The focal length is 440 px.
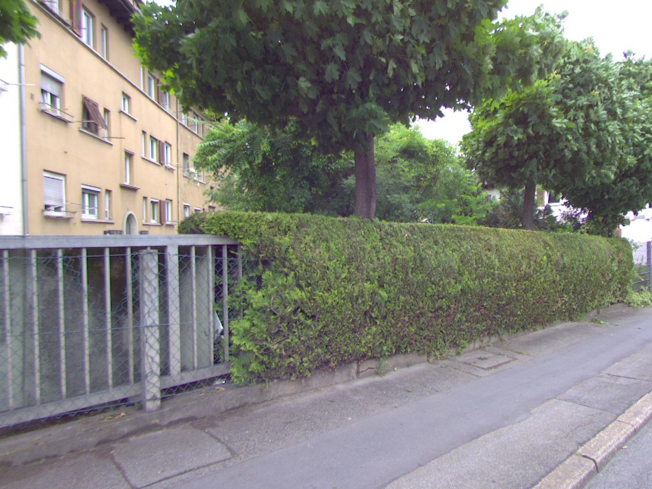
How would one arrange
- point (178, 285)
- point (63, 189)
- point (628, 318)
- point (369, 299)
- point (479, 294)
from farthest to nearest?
point (63, 189) → point (628, 318) → point (479, 294) → point (369, 299) → point (178, 285)

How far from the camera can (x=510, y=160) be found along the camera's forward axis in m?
7.35

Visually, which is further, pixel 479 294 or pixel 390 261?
pixel 479 294

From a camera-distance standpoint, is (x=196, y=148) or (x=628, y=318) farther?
(x=196, y=148)

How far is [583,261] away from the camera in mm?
7905

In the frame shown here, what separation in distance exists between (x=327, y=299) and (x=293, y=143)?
6.87ft

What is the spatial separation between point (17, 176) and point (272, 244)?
37.5ft

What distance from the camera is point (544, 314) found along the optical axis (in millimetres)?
7231

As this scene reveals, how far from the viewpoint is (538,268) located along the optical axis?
6.77 meters

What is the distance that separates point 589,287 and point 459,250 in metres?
4.50

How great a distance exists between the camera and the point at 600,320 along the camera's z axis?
8.26 metres

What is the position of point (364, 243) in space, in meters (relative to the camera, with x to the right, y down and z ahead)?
(0.39, -0.01, 4.37)

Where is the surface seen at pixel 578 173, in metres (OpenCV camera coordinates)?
(4.30, -1.17, 7.44)

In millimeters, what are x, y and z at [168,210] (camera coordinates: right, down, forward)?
(-8693, -1802, 24751)

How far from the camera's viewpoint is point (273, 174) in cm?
1287

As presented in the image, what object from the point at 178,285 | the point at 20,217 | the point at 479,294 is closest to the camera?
the point at 178,285

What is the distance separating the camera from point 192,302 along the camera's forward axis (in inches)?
139

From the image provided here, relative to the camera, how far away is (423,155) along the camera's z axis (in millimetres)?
12557

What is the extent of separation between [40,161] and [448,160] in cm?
1164

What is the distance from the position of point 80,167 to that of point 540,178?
47.0 ft

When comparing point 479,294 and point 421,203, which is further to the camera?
point 421,203

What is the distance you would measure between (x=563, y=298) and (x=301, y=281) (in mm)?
5846

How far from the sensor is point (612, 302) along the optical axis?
31.9 ft
